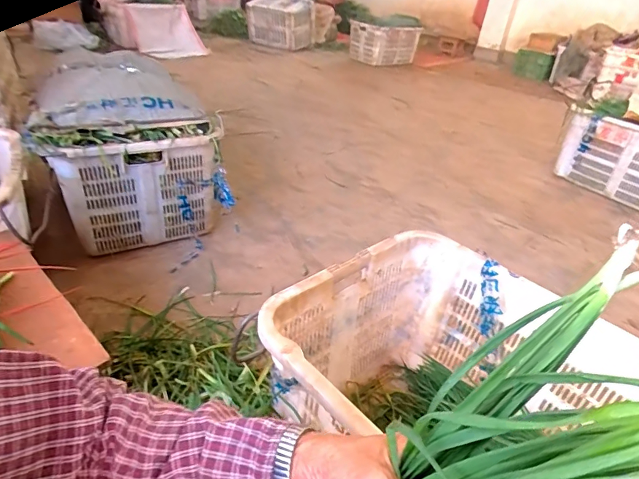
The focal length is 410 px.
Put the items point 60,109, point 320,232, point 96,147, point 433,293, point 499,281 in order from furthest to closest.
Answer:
point 320,232, point 60,109, point 96,147, point 433,293, point 499,281

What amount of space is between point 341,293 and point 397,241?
16.1 centimetres

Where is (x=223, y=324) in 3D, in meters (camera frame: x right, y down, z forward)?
(-0.245, 0.217, 1.053)

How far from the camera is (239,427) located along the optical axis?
1.007 feet

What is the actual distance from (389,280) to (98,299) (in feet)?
2.507

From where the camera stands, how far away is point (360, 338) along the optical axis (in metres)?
0.910

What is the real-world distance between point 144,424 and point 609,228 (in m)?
1.870

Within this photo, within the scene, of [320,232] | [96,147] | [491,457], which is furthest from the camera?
[320,232]

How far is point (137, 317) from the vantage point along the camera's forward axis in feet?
3.448

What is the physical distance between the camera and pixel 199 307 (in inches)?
43.74

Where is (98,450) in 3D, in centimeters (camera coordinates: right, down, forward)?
(-16.8, 16.0, 31.4)

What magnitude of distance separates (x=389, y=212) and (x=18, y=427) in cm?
129.9

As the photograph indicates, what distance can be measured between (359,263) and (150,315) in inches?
23.41

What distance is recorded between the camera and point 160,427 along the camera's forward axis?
1.073 feet

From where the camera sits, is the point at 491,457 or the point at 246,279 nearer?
the point at 491,457

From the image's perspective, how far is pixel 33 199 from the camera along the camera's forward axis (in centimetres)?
116.0

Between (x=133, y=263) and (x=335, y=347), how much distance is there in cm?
72.5

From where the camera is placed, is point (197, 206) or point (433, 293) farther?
point (197, 206)

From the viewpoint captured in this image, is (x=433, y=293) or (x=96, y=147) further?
(x=96, y=147)

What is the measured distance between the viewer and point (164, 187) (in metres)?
1.183

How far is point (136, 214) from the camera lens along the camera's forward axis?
3.910 ft

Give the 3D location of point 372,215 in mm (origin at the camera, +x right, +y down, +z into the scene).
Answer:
(187, -83, 1452)

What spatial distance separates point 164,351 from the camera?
3.039ft
